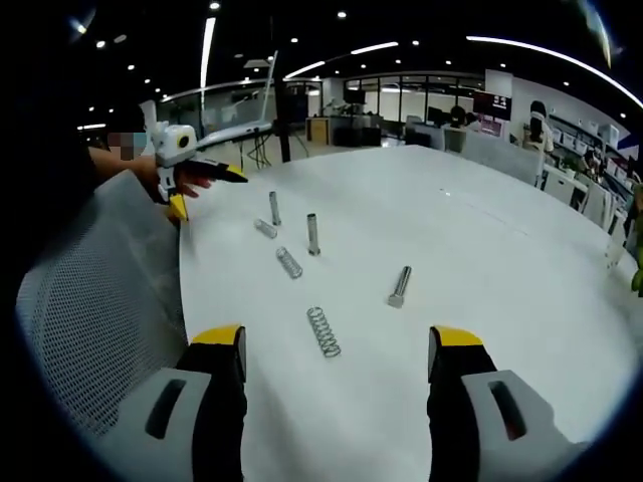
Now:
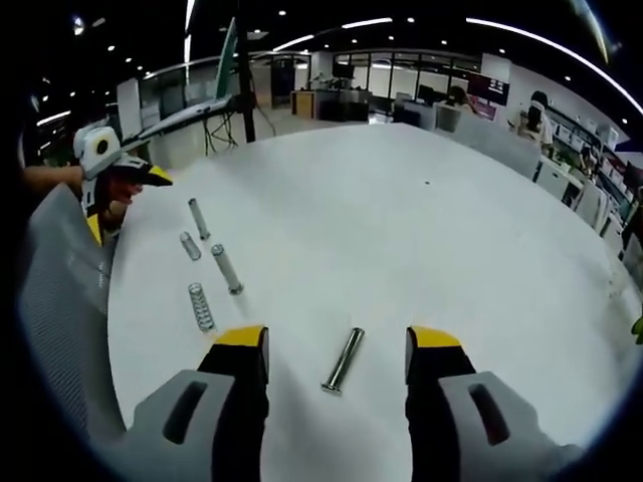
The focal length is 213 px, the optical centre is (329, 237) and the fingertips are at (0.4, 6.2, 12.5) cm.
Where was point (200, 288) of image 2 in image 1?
[285, 251]
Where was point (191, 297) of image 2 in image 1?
[278, 258]
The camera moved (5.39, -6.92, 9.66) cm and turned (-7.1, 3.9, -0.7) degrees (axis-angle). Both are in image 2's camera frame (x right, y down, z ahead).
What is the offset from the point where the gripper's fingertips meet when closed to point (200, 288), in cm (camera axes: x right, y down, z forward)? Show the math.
Match in image 1: (285, 251)
Lens distortion: too large to triangulate
Estimated depth ≈ 19.2 cm
Right of the camera ≈ -13.7 cm
Down from the camera ≈ 5.4 cm
Offset = (right, down, depth) − fingertips = (-13.7, 5.4, 19.2) − (0.4, 6.2, 12.5) = (-14.1, -0.8, 6.7) cm
If I closed now, would that point be between the fingertips? no
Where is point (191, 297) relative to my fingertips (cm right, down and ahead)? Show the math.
Match in image 1: (278, 258)
Lens distortion: too large to triangulate
Estimated depth ≈ 18.2 cm
Right of the camera ≈ -14.3 cm
Down from the camera ≈ 6.3 cm
Offset = (right, down, depth) − fingertips = (-14.3, 6.3, 18.2) − (0.4, 6.2, 12.5) = (-14.7, 0.1, 5.7) cm
If I closed now, would that point be between the fingertips? no
